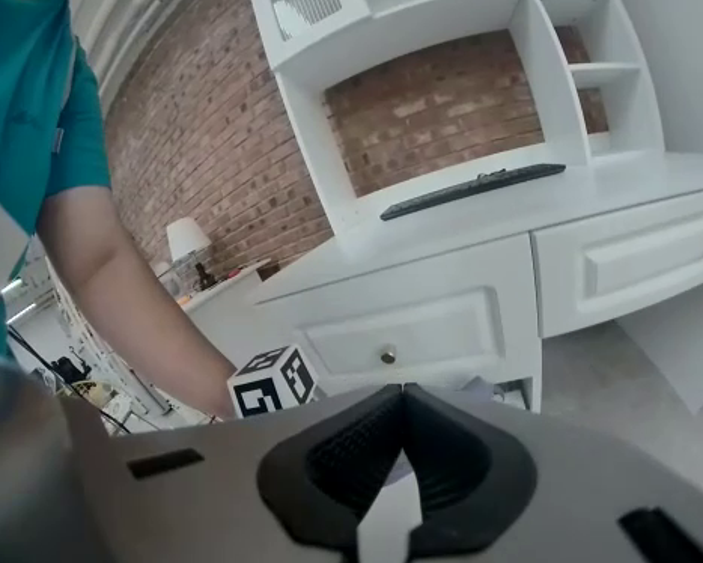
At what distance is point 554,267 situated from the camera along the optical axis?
0.562 feet

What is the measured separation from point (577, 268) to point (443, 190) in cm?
43.7

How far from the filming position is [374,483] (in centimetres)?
7.9

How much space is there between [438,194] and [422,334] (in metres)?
0.36

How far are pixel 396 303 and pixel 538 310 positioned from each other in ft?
0.54

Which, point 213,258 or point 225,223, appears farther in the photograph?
point 213,258

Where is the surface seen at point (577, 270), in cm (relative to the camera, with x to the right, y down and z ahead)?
(22.6, -1.1, 16.3)

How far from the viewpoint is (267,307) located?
326mm

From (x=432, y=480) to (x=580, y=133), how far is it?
2.286ft

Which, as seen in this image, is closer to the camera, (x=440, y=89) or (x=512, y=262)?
(x=512, y=262)

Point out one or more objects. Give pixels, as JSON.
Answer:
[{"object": "tabletop", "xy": [625, 193]}]

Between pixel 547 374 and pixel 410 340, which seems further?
pixel 547 374

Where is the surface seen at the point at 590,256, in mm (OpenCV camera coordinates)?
(236, -24, 151)

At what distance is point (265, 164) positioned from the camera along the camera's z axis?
946mm

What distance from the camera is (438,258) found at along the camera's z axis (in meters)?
0.21

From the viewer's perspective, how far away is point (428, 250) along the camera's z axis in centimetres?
21.3

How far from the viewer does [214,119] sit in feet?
3.08

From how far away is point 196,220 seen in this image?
1.25 metres
